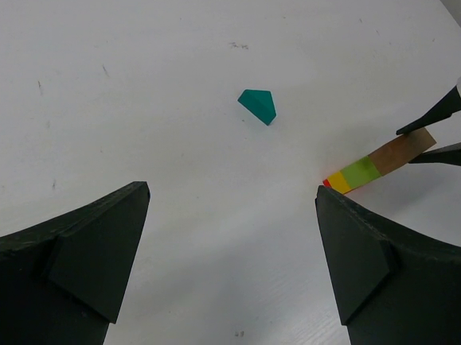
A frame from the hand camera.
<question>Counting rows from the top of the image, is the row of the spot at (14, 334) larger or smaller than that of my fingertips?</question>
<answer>The row number is larger for the spot at (14, 334).</answer>
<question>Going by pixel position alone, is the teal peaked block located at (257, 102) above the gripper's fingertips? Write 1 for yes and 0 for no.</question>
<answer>1.</answer>
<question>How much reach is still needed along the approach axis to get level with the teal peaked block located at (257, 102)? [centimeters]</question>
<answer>Estimated 19.8cm.</answer>
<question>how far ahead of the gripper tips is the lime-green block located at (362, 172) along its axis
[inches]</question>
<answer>4.3in ahead.</answer>
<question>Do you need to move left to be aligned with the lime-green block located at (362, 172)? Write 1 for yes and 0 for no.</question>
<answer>0</answer>
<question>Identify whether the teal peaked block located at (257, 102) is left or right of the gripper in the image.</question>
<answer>Right, no doubt.</answer>
